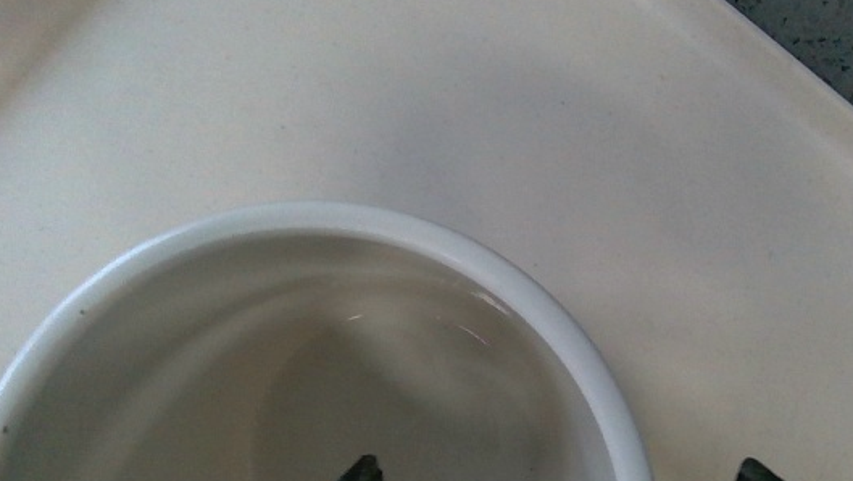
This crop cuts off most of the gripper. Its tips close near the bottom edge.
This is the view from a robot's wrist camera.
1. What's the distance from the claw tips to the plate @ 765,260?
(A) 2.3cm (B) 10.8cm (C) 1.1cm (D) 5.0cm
B
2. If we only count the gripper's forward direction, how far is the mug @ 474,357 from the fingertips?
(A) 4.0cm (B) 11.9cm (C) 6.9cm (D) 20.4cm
C
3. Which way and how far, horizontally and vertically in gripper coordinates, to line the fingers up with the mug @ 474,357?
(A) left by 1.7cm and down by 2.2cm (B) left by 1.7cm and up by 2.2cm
A
